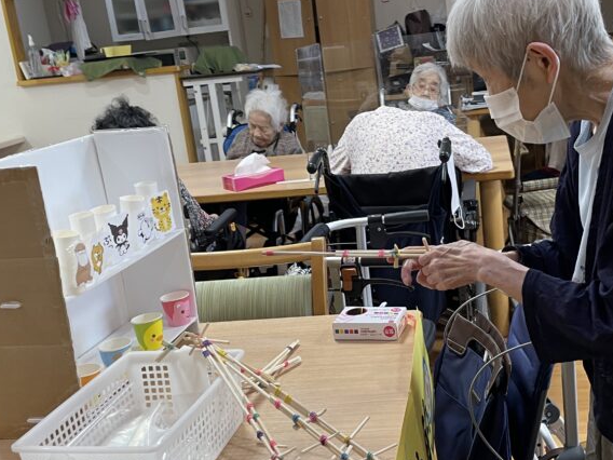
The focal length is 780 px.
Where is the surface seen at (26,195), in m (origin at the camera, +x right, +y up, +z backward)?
(-0.45, 0.05, -1.30)

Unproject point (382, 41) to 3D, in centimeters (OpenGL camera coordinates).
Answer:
(57, 141, -585)

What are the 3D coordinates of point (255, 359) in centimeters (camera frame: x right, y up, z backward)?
(-11, -27, -162)

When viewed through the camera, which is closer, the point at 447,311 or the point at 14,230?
the point at 14,230

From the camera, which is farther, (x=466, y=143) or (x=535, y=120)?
(x=466, y=143)

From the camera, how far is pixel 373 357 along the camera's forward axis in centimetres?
156

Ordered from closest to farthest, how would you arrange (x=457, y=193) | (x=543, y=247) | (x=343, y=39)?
1. (x=543, y=247)
2. (x=457, y=193)
3. (x=343, y=39)

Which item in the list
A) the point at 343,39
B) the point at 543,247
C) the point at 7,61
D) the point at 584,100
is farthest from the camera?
the point at 343,39

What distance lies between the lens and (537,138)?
1330mm

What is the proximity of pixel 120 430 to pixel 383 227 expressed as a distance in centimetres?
141

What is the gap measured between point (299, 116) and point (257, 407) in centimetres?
380

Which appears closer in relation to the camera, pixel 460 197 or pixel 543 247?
pixel 543 247

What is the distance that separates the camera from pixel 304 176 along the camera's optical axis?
376cm

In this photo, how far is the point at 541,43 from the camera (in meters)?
1.16

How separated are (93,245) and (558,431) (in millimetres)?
1509

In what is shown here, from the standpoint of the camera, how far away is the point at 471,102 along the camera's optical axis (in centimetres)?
558

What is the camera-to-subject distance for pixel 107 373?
137cm

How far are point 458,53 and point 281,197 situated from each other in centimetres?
230

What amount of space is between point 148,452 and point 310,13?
7141 millimetres

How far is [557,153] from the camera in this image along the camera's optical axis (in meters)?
5.40

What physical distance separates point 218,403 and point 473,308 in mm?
777

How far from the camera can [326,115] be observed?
17.2 feet

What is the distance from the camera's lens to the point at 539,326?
114 centimetres
